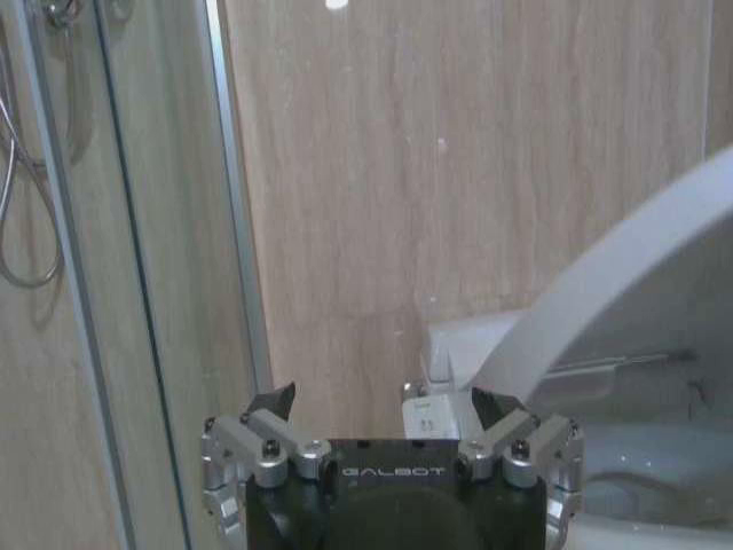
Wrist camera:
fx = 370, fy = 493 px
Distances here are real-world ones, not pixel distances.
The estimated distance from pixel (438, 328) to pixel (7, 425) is 109.1 cm.
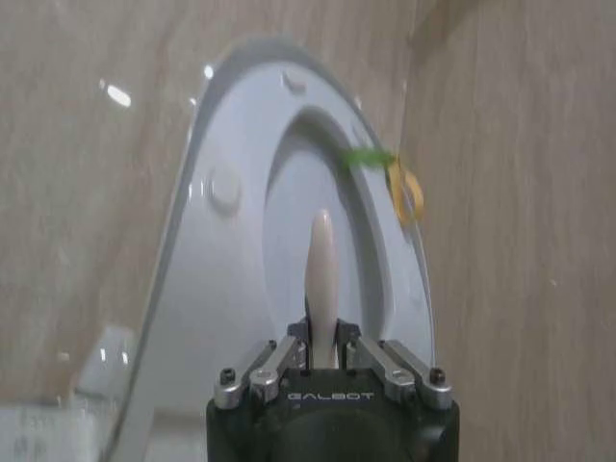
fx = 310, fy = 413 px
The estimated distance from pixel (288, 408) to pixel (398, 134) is 104.1 cm.
